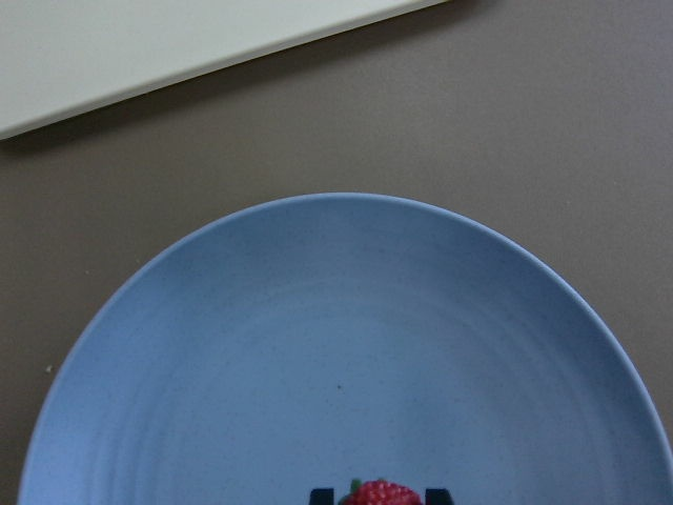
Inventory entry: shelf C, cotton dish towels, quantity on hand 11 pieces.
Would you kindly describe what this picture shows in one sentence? A red, bumpy object with a bit of green sits between two dark gripper tips over a blue plate on a brownish-grey surface, with a pale, straight-edged object at the upper left.
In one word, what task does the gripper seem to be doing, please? Grasping
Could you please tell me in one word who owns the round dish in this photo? Unknown
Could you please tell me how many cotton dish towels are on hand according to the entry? 11 pieces
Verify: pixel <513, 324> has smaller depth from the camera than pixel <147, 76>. Yes
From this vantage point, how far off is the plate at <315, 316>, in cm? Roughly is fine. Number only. 20
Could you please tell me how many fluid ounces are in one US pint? 16 US fluid ounces
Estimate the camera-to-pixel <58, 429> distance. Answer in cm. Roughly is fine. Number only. 17
